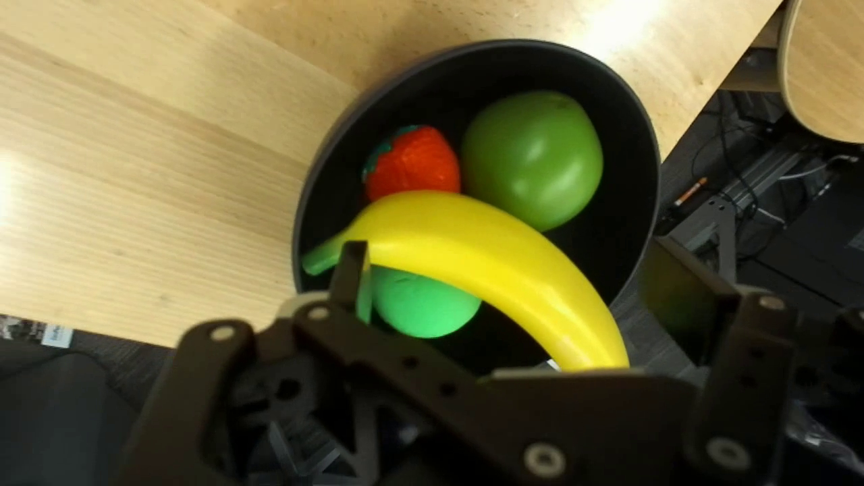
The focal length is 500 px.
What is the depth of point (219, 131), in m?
0.220
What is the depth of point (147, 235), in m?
0.233
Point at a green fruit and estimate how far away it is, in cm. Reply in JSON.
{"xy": [533, 158], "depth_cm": 21.2}
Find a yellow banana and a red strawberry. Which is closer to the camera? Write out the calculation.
Yellow banana: at (472, 236), depth: about 18.4 cm
Red strawberry: at (416, 162), depth: about 21.4 cm
Compare the depths: 18.4 < 21.4
Closer: yellow banana
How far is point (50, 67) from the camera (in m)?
0.193
